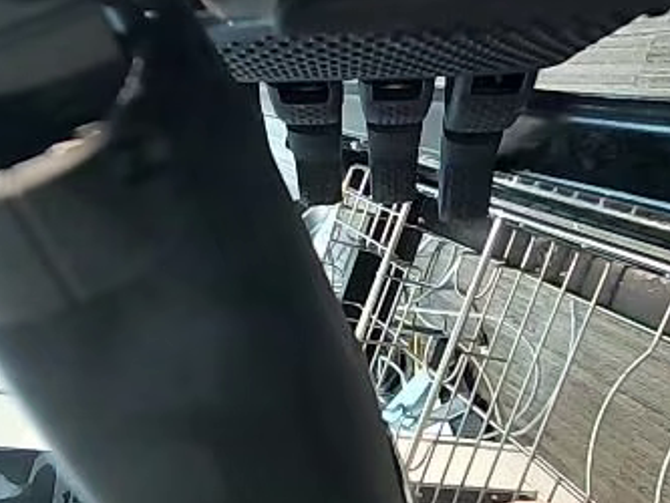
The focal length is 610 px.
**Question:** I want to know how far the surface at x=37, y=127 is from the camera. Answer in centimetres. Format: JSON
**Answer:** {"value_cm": 5.4}

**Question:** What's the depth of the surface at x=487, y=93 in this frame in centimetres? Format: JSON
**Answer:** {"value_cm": 12.4}

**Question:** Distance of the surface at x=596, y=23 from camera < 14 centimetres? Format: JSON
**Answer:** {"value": true}

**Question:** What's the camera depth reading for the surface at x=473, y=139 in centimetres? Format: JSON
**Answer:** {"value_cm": 14.8}

